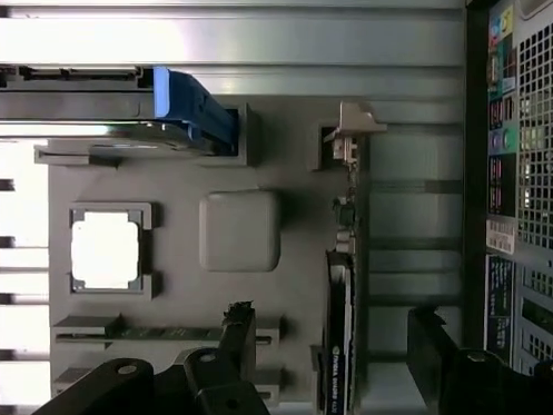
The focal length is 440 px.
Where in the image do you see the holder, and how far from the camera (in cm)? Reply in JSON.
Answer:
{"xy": [286, 168], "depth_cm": 29.8}

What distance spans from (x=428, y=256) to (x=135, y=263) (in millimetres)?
197

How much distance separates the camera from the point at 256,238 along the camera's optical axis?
0.160 meters

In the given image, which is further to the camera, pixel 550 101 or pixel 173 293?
pixel 173 293

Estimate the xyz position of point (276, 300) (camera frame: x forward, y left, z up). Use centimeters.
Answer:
(30.4, 0.0, -6.4)

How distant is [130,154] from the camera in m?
0.270

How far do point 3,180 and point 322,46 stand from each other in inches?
9.55

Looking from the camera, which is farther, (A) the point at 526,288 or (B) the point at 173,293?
(B) the point at 173,293

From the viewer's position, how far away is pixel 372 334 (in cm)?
30.6

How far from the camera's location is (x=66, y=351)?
0.311 metres

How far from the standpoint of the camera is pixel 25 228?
32.0 centimetres

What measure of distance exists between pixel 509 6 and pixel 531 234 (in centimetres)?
13.5

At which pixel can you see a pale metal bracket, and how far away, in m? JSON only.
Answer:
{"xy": [352, 130], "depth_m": 0.175}

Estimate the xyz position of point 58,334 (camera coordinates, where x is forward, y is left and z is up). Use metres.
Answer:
(0.289, 0.138, -0.080)

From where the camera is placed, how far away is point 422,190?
0.971ft

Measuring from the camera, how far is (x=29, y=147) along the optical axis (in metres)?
0.316

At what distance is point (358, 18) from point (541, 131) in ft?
0.472

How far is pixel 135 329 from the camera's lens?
0.301 meters

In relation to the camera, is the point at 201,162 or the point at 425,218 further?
the point at 425,218
